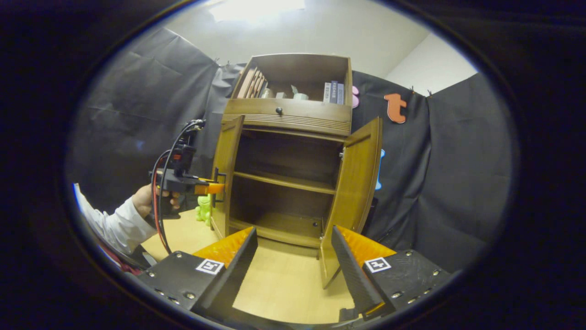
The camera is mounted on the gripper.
<question>Please tell me the depth of the spot at (400, 235) as seen from the camera. Tell me briefly.</question>
<answer>It's 31.3 inches away.</answer>
<question>Please tell me the depth of the spot at (282, 244) as seen from the camera. Tell me briefly.</question>
<answer>It's 25.3 inches away.</answer>
<question>Please tell me the depth of the spot at (406, 131) as seen from the camera. Tell me briefly.</question>
<answer>It's 31.2 inches away.</answer>
<question>Please tell me the depth of the spot at (313, 224) as seen from the camera. Tell me briefly.</question>
<answer>It's 31.3 inches away.</answer>
